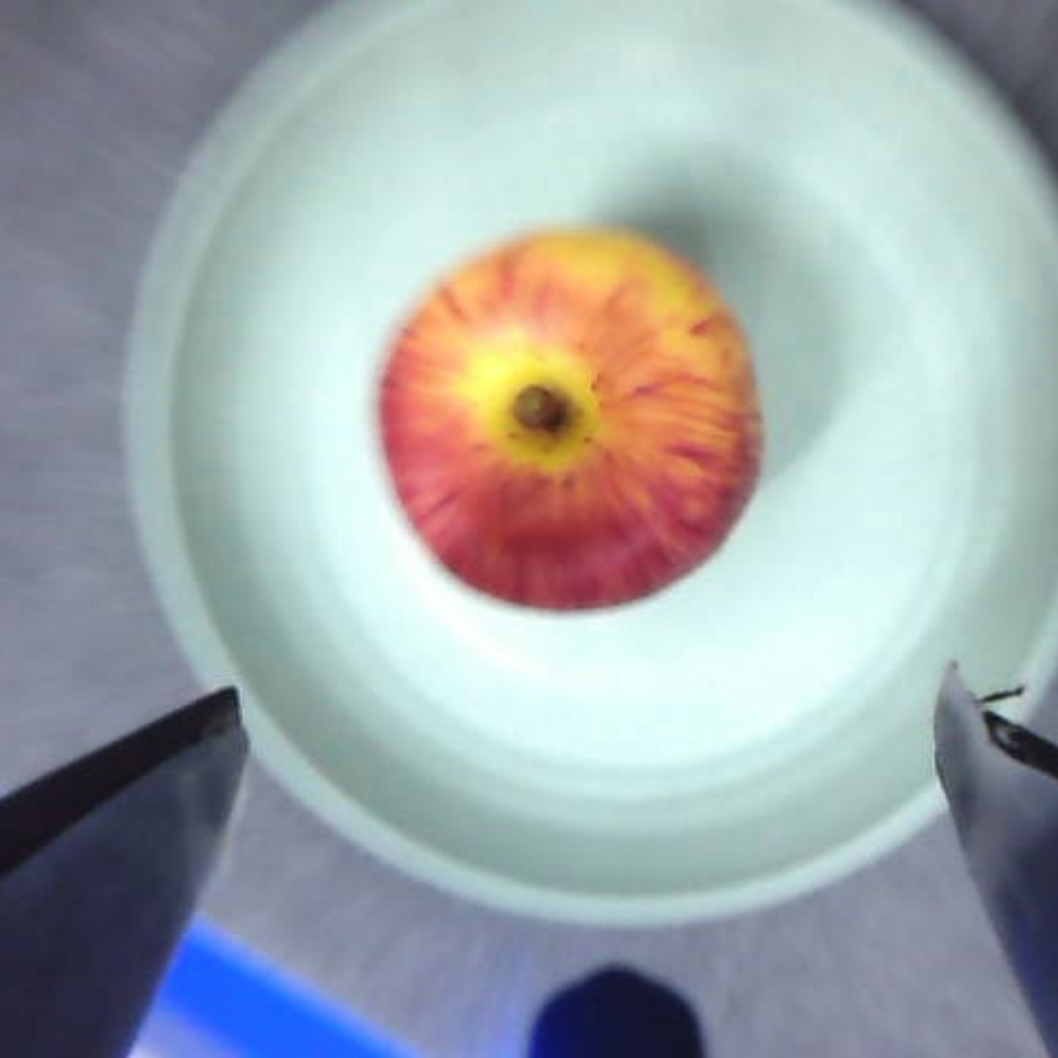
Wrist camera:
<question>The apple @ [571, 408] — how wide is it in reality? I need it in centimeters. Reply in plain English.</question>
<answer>A gripper closing on the apple @ [571, 408] needs an opening of about 6.7cm.</answer>
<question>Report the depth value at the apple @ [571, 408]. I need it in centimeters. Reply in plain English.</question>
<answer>The apple @ [571, 408] sits 16.9cm from the camera.</answer>
